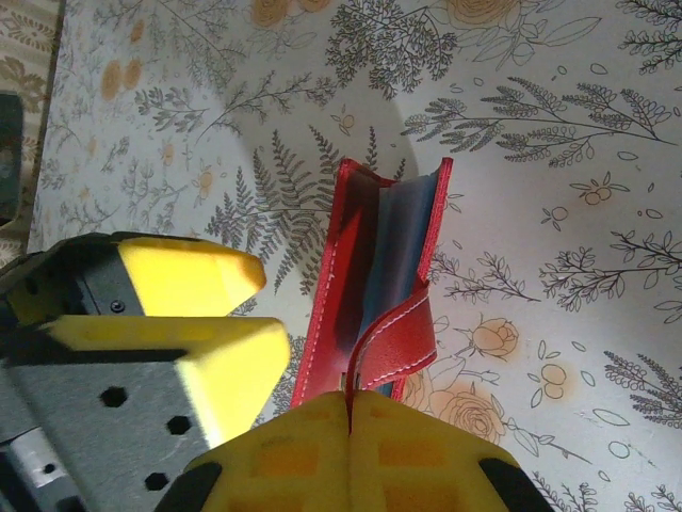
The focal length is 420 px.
Input: Quick one: depth of point (169, 412)?
Output: Approximately 10.2 cm
Input: Figure out whether point (305, 236) or point (436, 161) is nearer the camera.
Output: Point (436, 161)
Input: What depth would a depth sensor at the camera report for point (385, 340)?
Output: Approximately 11.4 cm
Input: Distance of point (385, 340) relative to point (288, 108)?
Output: Approximately 19.0 cm
Input: Along the viewing direction, how far away is point (480, 465)?
Output: Approximately 6.1 cm
Input: Estimate the distance from the camera to point (288, 108).
Output: Approximately 25.8 cm
